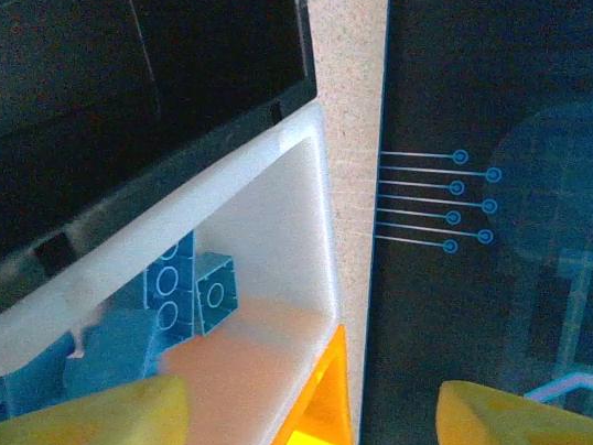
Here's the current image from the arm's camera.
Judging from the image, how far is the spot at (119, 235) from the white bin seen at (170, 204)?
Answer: Approximately 0.016 metres.
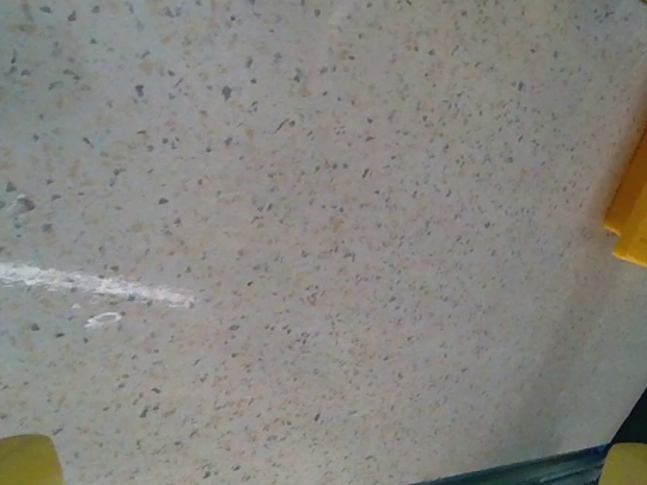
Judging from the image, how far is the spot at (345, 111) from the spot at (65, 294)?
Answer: Approximately 0.116 metres.
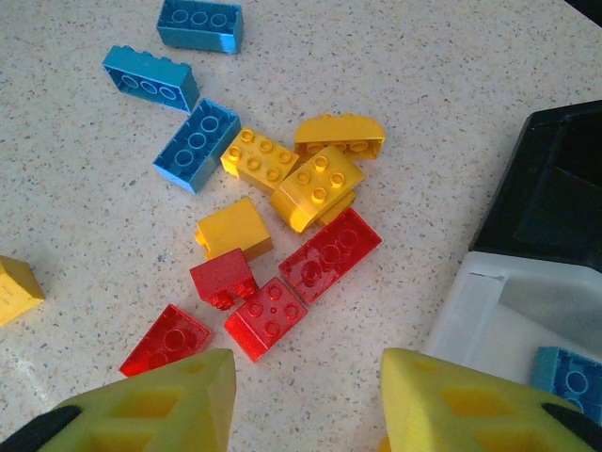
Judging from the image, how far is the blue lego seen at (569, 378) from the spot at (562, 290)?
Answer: Approximately 0.067 metres.
